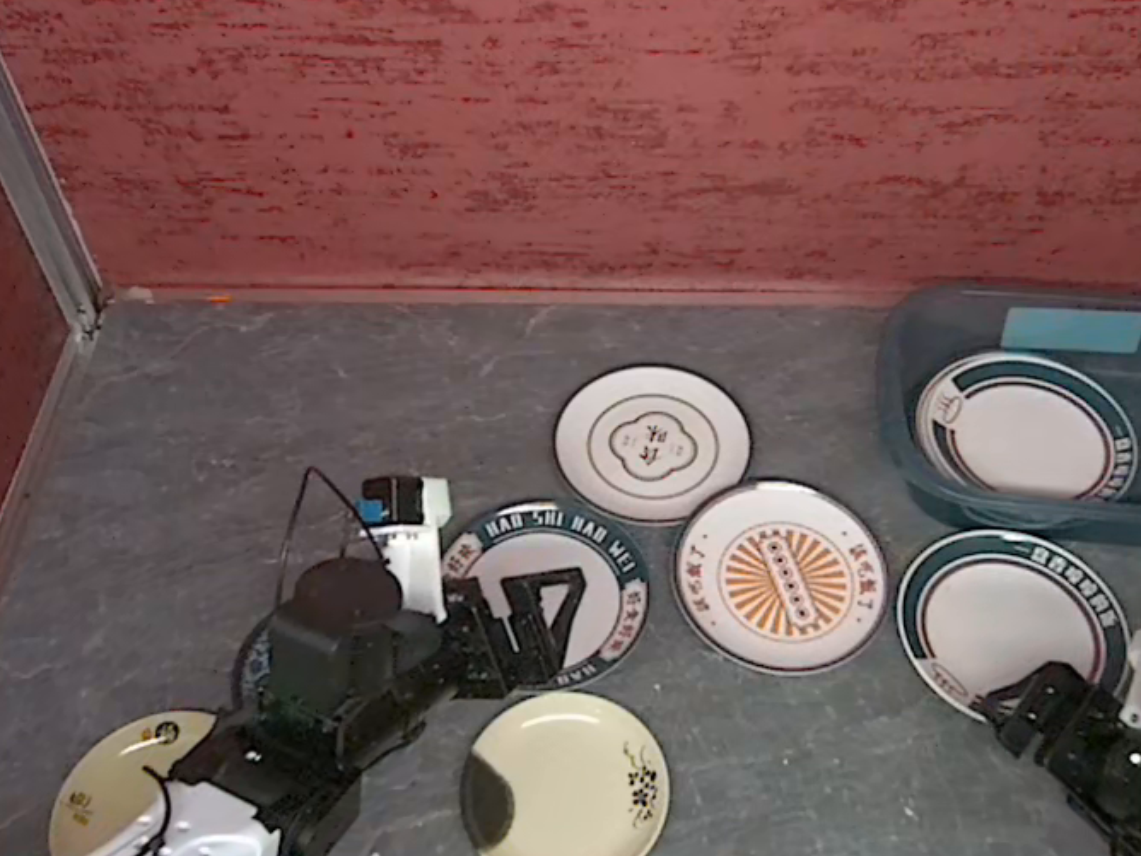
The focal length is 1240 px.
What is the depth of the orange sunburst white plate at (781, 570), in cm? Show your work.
Real size ≈ 17.8 cm
Edges: (675, 570), (887, 570)
Size in pixels = 887 - 675 = 212 px
Distance = focal length · real size / size in pixels = 1240 · 17.8 / 212 = 104.1 cm
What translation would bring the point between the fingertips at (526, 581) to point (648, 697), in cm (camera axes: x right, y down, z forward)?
8.6, 10.7, 11.8
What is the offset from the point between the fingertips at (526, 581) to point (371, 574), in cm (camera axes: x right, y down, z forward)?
-7.2, -2.7, -17.2
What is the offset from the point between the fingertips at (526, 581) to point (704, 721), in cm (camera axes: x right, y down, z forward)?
12.9, 12.3, 10.7
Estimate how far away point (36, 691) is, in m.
0.970
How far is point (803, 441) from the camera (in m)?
1.137
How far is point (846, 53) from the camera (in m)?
1.061
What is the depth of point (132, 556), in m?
1.047
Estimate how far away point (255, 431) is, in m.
1.144
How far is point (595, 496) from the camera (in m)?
1.078
